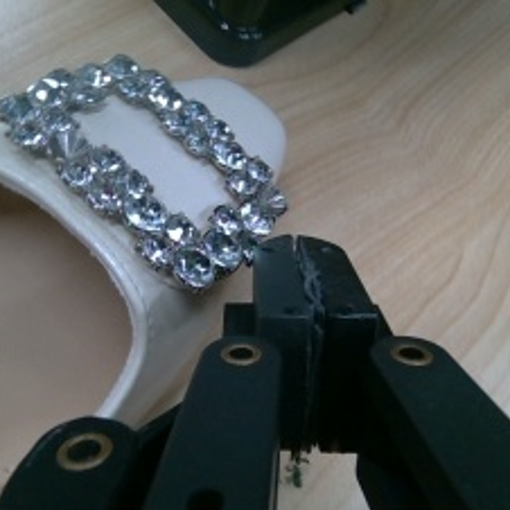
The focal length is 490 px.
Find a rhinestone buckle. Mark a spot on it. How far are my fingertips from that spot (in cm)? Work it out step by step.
Where the fingertips would meet: at (290, 279), depth ~ 11.2 cm
Rhinestone buckle: at (197, 253), depth ~ 9.6 cm
Ahead = object depth - fingertip depth = 9.6 - 11.2 = -1.6 cm
Right of the fingertips ~ -1.9 cm
Down from the fingertips ~ -0.5 cm
Straight-line distance = sqrt(ahead**2 + right**2 + down**2) = sqrt((-1.6)**2 + (-1.9)**2 + (-0.5)**2) = 2.5 cm
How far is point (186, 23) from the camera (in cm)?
16.5
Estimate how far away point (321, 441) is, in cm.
8.7
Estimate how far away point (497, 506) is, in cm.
4.7
